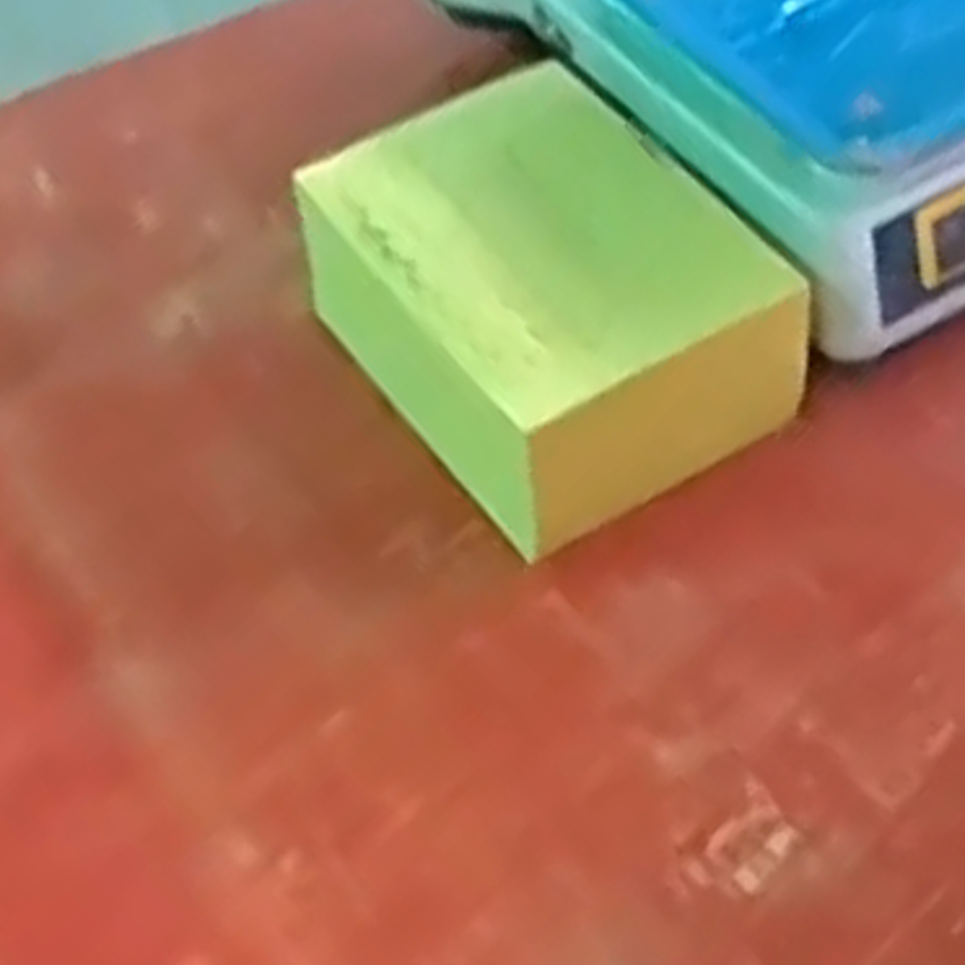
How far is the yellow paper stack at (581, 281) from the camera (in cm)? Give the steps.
Edge pixels: (410, 120), (707, 470)
True span: about 16.9 cm
Span in pixels = sqrt((707 - 410)^2 + (470 - 120)^2) = 459 px
Focal length: about 1770 px
Depth = focal length * true span / span in pixels = 1770 * 16.9 / 459 = 65.2 cm
